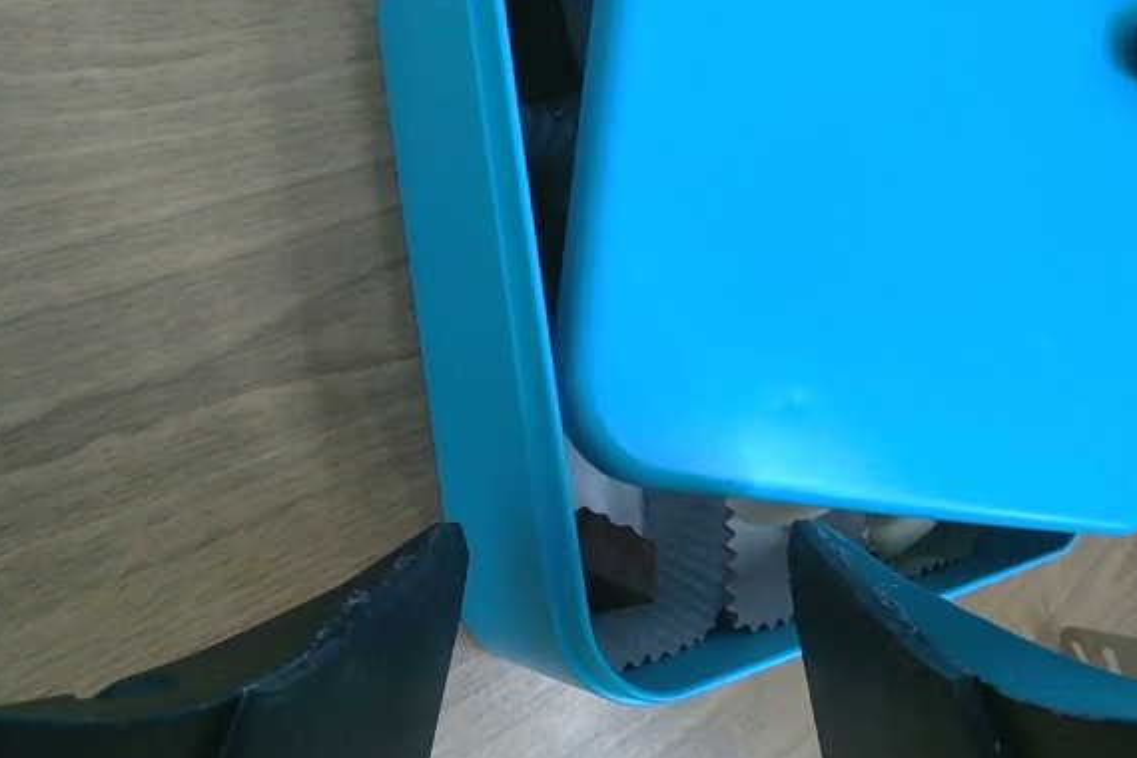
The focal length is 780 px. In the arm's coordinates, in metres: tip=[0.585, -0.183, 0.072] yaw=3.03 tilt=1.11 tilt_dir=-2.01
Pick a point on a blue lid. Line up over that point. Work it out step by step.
Blue lid: at (876, 258)
Going straight down, the gripper lands at: (503, 542)
Gap right in the image ~ 0.054 m
Gap up in the image ~ 0.061 m
Image right, in the arm's axes = (cos(yaw), sin(yaw)) = (cos(3.03), sin(3.03)) = (-0.994, 0.111)
Image up, in the arm's axes = (-sin(yaw), cos(yaw)) = (-0.111, -0.994)
Move = gap right * image right + gap up * image up = 0.054 * (-0.994, 0.111) + 0.061 * (-0.111, -0.994) = (-0.060, -0.055) m
Goal = tip + move = (0.585, -0.183) + (-0.060, -0.055) = (0.525, -0.238) m
Length of the move = sqrt((-0.060)**2 + (-0.055)**2) = 0.081 m
Lined up to begin with (within 0.02 m)? 0.081 >= 0.02, so no
